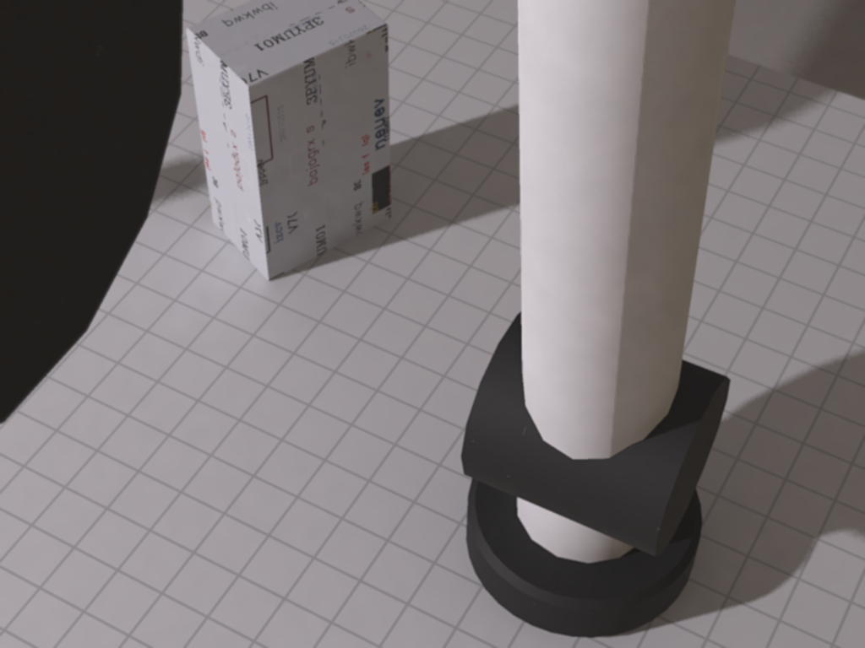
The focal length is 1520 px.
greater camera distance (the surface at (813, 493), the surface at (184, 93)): the surface at (184, 93)
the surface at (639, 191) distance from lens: 542 millimeters
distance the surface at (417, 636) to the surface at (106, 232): 576 millimeters
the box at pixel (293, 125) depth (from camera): 874 millimeters
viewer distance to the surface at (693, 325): 929 millimeters
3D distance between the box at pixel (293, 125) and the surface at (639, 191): 372 millimeters
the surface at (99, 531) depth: 826 millimeters
